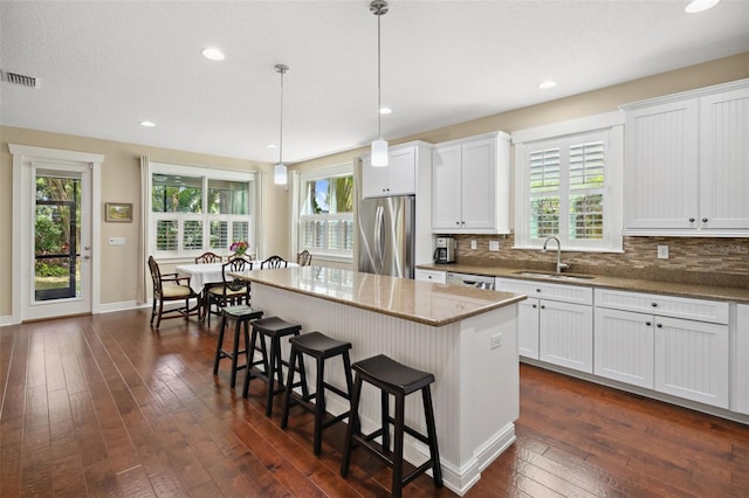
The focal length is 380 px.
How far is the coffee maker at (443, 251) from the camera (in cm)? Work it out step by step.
Opposite edges: (444, 236), (444, 263)
Real size ≈ 35.6 cm
Apparent size = 263 − 236 = 27 px
Distance = focal length × real size / apparent size = 380 × 35.6 / 27 = 501.0 cm
